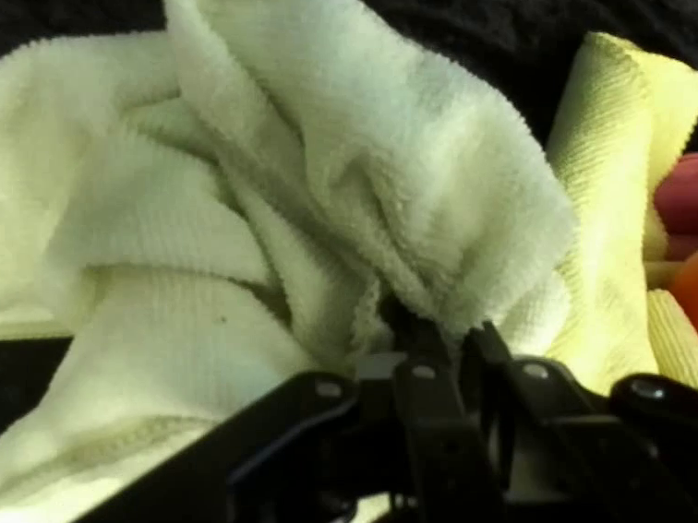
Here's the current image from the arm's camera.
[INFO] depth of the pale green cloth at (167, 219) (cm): 15
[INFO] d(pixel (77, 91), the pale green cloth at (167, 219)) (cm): 4
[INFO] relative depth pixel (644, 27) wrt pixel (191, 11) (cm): 10
